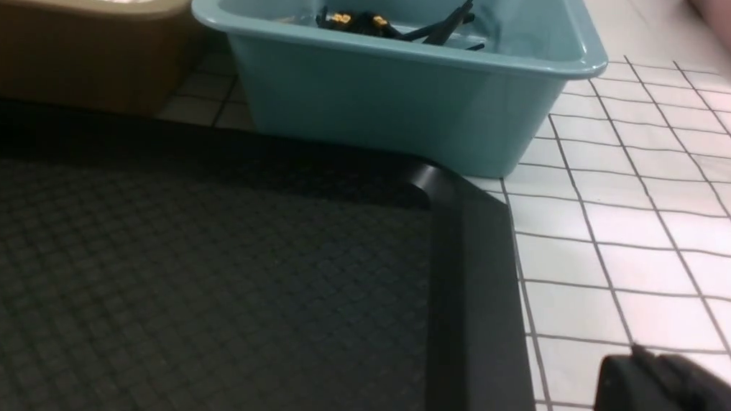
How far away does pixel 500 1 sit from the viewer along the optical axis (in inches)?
23.39

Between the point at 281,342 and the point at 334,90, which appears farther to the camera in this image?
the point at 334,90

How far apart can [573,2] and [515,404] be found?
0.278 m

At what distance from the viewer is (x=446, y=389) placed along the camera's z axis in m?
0.262

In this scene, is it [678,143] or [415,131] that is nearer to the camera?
[415,131]

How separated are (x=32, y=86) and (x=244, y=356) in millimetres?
230

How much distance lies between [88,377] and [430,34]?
1.288ft

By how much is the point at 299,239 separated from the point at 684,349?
0.645 feet

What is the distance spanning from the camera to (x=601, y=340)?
298 millimetres

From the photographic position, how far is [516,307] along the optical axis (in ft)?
0.974

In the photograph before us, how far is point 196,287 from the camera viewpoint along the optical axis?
308mm

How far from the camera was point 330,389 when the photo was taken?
0.865 ft

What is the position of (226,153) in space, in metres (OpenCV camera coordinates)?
(-0.083, -0.031, 0.401)

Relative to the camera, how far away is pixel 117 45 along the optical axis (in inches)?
14.48

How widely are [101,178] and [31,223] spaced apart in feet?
0.158

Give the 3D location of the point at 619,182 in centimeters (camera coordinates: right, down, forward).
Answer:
(16.5, -1.5, 41.6)

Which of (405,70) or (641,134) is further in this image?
(641,134)

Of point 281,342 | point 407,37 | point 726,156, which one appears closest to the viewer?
point 281,342

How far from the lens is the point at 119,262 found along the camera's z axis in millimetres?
319

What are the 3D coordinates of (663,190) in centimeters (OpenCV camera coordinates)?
(19.3, -1.0, 41.4)

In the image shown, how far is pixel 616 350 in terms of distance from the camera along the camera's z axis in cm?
29.4

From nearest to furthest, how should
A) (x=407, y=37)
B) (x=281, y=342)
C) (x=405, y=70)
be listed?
(x=281, y=342) → (x=405, y=70) → (x=407, y=37)

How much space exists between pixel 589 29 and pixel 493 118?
8.2 centimetres
